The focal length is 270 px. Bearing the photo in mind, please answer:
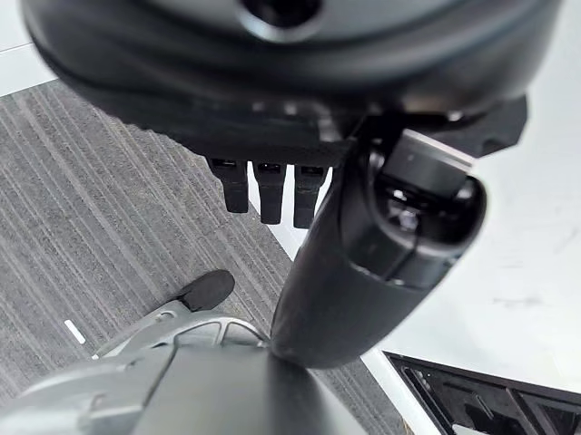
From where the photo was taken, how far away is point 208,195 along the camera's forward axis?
2.120ft

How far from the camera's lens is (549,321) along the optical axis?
9.42 inches

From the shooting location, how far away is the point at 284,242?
2.137 ft

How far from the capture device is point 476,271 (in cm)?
27.2

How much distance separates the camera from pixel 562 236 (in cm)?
19.4

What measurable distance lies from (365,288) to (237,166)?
77 millimetres

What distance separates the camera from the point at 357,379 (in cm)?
66.7

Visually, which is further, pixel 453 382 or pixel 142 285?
pixel 142 285

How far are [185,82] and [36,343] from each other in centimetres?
67.9

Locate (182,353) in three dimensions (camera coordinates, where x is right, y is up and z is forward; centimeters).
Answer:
(-5.4, -5.6, 12.4)

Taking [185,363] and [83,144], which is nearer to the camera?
[185,363]

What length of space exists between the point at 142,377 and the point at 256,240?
1.816 ft

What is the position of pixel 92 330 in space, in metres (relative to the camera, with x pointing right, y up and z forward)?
(-0.398, -0.193, 0.521)

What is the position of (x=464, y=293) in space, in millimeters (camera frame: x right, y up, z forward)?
(176, -71, 301)

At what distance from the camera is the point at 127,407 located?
0.093 m

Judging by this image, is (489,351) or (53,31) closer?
(53,31)

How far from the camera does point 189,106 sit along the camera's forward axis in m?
0.053

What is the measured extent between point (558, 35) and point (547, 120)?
0.149 feet

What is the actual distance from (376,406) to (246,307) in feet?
1.311

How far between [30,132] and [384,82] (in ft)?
2.560

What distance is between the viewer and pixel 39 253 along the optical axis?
51.9cm

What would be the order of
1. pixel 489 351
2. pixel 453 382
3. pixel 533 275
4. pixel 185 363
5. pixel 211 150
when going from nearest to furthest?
pixel 211 150 → pixel 185 363 → pixel 533 275 → pixel 489 351 → pixel 453 382

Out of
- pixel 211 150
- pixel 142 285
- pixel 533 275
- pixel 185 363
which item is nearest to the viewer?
pixel 211 150
